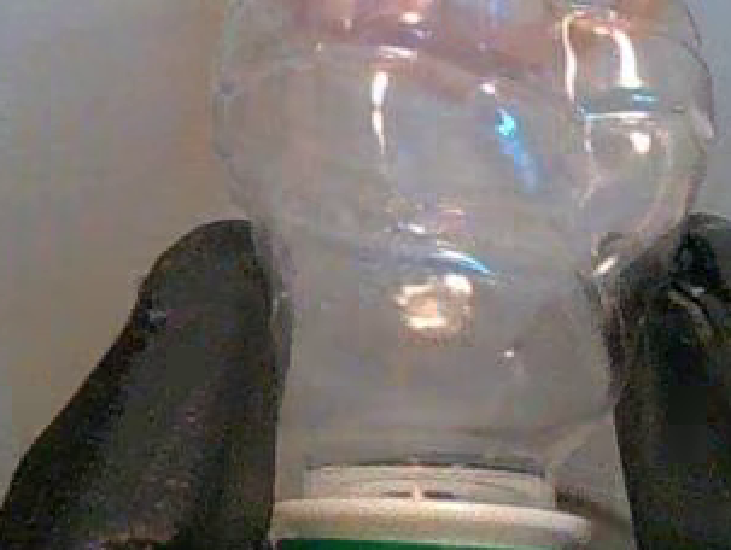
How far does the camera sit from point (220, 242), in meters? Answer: 0.094 meters
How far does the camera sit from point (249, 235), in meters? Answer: 0.093 meters
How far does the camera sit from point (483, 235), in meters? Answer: 0.083 meters
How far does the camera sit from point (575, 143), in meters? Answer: 0.086 meters
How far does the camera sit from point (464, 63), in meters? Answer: 0.086 meters
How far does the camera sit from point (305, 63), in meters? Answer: 0.089 meters
